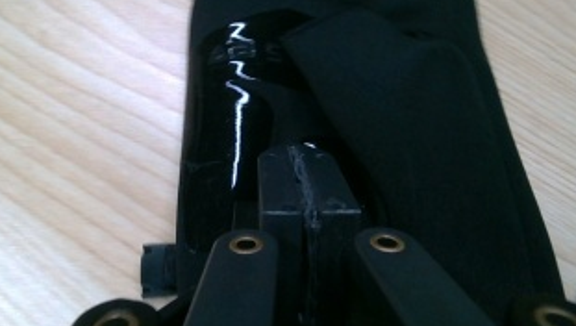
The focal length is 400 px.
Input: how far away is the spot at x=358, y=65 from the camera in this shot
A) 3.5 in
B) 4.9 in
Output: B
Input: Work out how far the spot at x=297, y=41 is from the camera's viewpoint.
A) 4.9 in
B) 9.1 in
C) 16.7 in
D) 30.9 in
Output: A
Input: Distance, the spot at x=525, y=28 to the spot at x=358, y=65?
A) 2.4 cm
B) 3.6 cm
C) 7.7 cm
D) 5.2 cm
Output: C
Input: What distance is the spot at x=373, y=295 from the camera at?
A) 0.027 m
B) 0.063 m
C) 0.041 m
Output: B
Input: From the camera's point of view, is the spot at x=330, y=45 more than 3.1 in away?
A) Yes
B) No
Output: A
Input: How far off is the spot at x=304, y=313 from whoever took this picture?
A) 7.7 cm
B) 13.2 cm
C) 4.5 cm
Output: A
